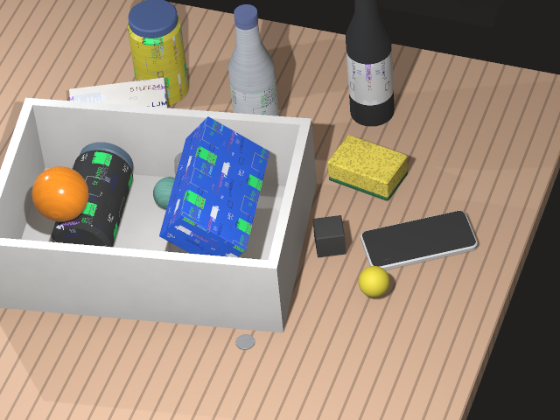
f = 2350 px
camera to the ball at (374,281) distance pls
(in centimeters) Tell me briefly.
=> The z-distance from the camera to the ball at (374,281) is 293 centimetres.
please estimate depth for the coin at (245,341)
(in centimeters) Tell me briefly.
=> The estimated depth of the coin at (245,341) from the camera is 292 centimetres.
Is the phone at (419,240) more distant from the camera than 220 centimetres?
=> yes
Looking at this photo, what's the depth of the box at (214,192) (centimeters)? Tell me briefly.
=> The box at (214,192) lies at roughly 291 centimetres from the camera.
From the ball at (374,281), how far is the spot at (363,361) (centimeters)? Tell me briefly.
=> Straight-line distance, the ball at (374,281) to the spot at (363,361): 11 centimetres.
